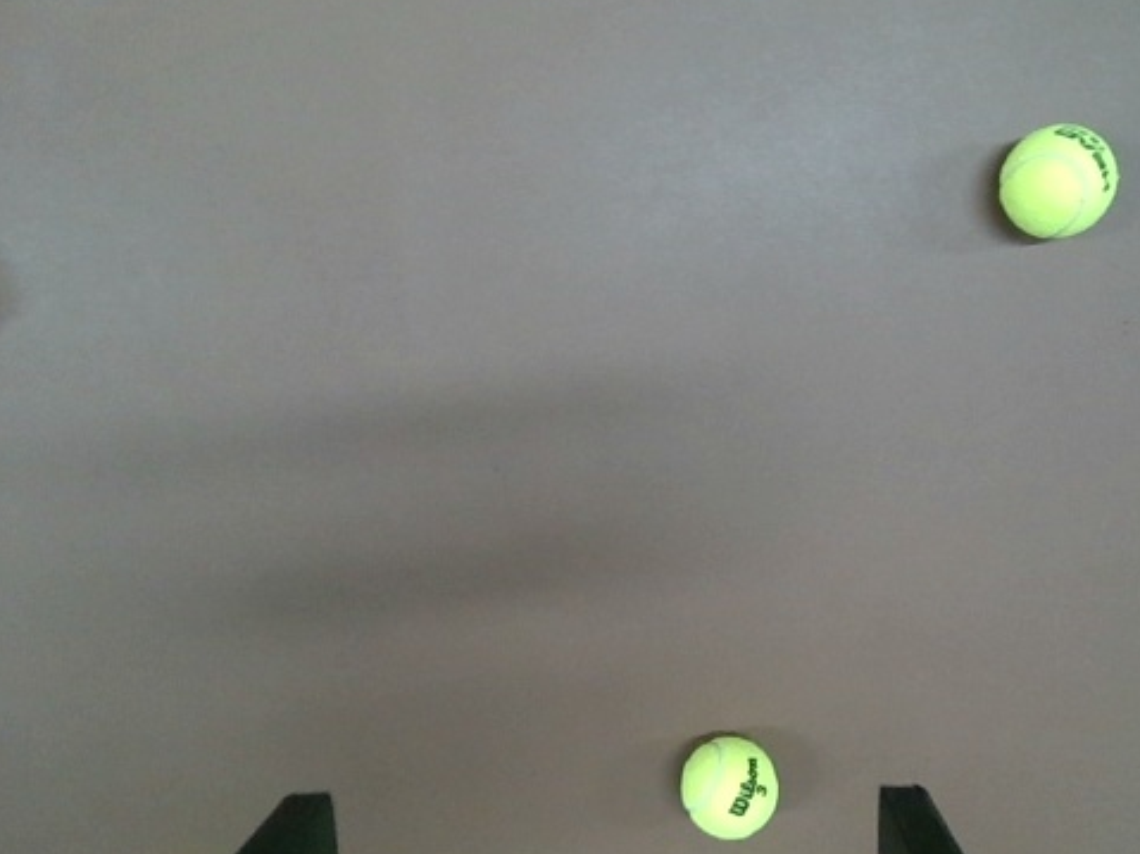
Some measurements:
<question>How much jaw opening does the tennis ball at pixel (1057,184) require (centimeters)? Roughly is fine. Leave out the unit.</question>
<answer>6</answer>
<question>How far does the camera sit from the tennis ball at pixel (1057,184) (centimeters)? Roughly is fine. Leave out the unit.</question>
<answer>53</answer>
